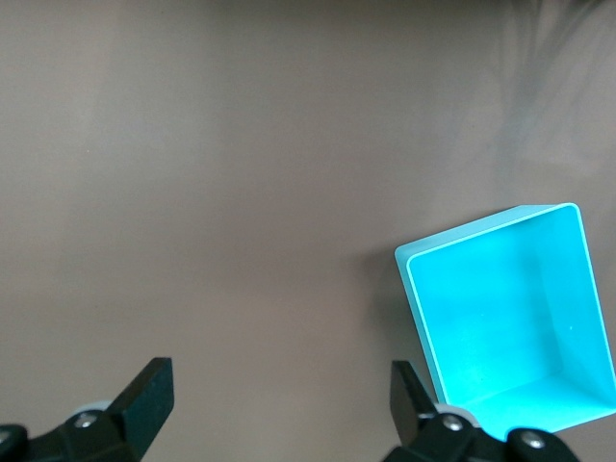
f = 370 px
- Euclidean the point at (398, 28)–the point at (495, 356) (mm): 541
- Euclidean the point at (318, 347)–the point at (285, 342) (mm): 54
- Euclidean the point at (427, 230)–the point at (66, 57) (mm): 585
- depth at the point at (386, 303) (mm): 598
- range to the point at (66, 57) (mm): 521
